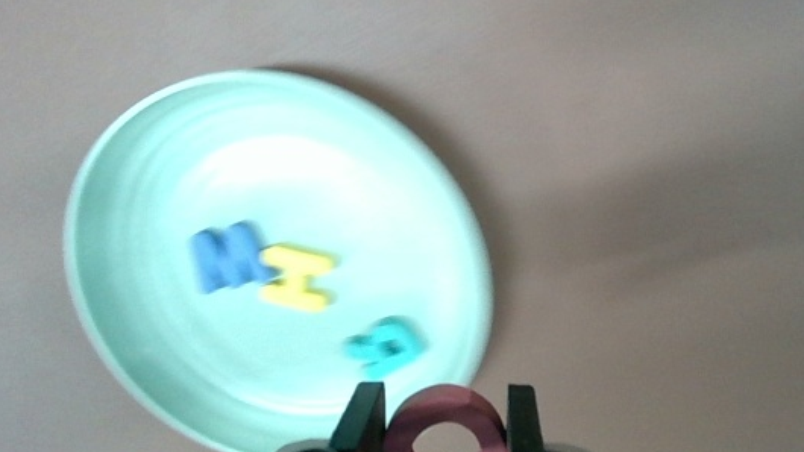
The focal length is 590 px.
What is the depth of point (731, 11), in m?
0.240
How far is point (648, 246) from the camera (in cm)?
27.5
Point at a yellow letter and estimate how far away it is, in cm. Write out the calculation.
Position in the image: (299, 275)
Edge pixels: (294, 309), (299, 248)
Size in pixels = √((299 − 294)² + (309 − 248)²) = 61 px
Real size ≈ 3.1 cm
Depth = focal length × real size / size in pixels = 590 × 3.1 / 61 = 30.0 cm
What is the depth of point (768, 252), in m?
0.270
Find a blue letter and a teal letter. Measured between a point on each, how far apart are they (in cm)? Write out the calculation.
Blue letter: at (226, 257), depth ≈ 28.7 cm
Teal letter: at (381, 345), depth ≈ 29.2 cm
Offset across the image ≈ 8.7 cm
Depth offset = 29.2 − 28.7 = 0.5 cm
Total distance = √(offset across the image² + depth offset²) = √(8.7² + 0.5²) = 8.7 cm
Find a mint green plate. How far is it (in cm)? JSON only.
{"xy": [141, 345], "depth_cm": 30.0}
